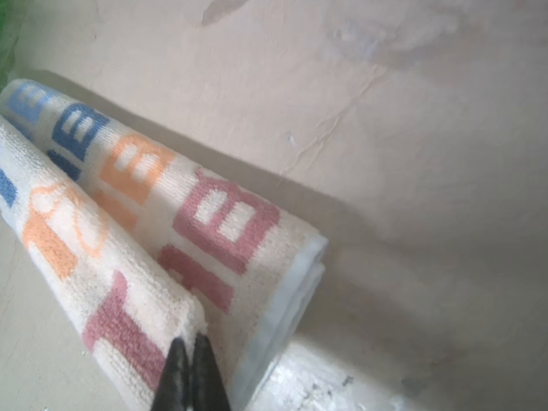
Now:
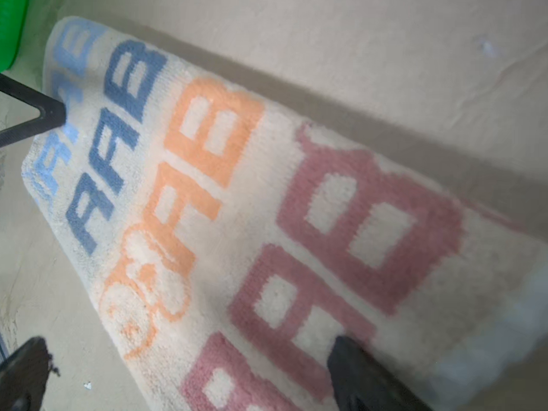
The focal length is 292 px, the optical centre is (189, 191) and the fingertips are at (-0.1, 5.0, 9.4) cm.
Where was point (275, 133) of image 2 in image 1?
[181, 168]
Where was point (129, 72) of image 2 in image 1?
[77, 123]
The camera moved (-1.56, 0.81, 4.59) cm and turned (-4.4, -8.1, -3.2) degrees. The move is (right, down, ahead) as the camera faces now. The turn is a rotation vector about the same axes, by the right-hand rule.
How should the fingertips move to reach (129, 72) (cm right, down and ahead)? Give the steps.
Match in image 1: (77, 123)
Lens distortion: small, but non-square pixels can throw off triangulation
Depth ≈ 15.9 cm
Right of the camera ≈ -3.3 cm
Down from the camera ≈ -6.1 cm
Offset = (right, down, depth) - fingertips = (-3.3, -6.1, 15.9) - (-0.1, 5.0, 9.4) = (-3.2, -11.1, 6.5) cm
Between the fingers? no
